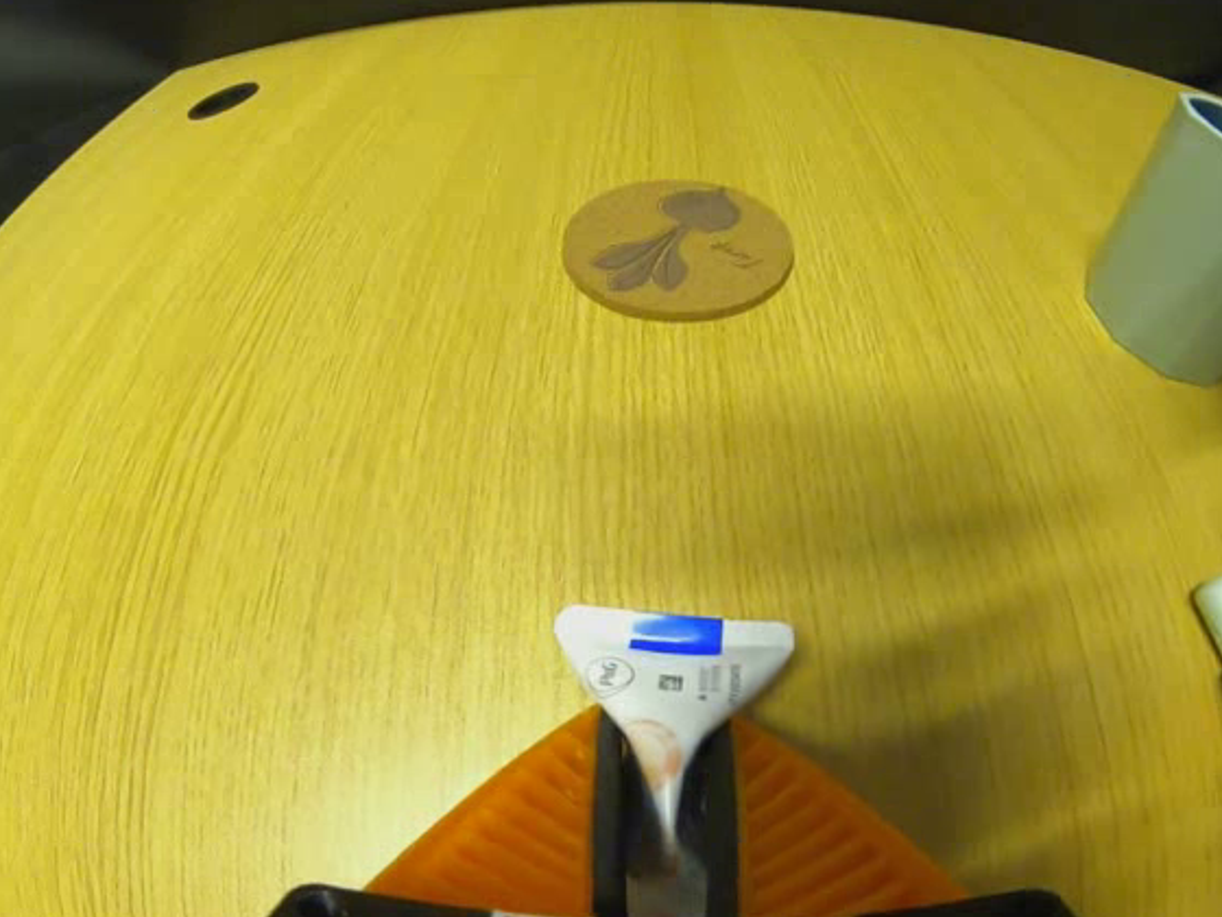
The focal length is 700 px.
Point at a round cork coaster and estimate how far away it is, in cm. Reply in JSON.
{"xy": [671, 247], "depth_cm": 24.7}
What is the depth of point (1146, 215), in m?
0.193
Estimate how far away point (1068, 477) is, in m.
0.195
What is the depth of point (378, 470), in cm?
18.8
